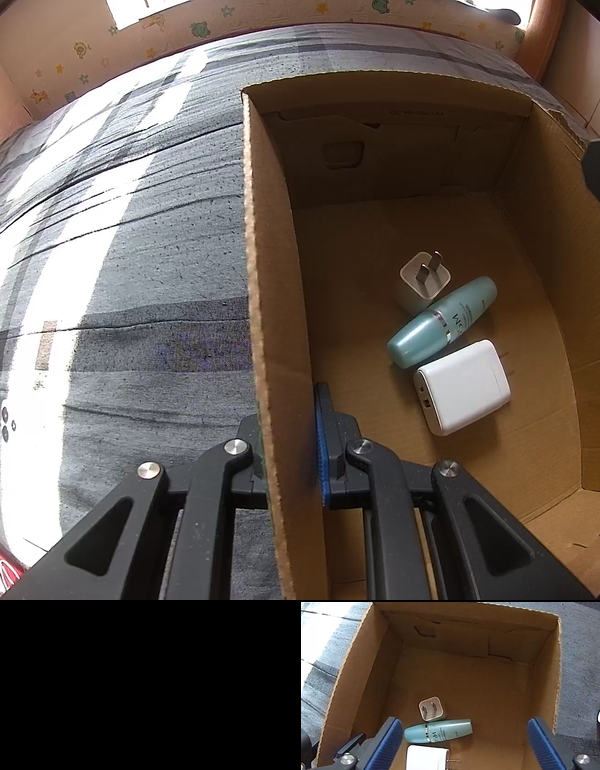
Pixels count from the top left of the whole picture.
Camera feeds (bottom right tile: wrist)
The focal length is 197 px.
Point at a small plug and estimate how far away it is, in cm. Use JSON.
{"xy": [432, 709], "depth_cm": 23.6}
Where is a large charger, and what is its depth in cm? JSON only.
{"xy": [427, 763], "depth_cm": 21.1}
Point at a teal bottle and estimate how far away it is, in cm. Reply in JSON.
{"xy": [438, 731], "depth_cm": 22.7}
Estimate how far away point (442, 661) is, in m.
0.291
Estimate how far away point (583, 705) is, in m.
0.249
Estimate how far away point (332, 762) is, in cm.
16.0
